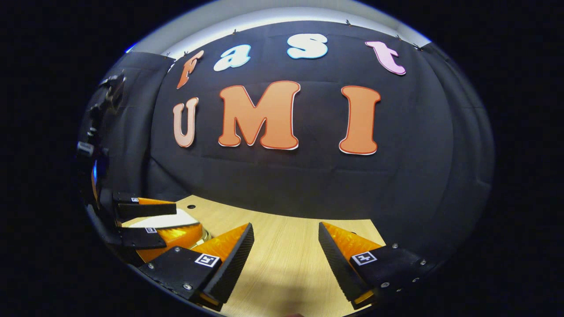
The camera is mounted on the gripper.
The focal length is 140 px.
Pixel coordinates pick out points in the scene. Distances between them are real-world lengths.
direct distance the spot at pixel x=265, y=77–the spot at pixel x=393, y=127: 21 inches
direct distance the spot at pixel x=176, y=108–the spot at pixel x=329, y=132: 33 inches
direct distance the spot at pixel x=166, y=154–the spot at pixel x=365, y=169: 43 inches
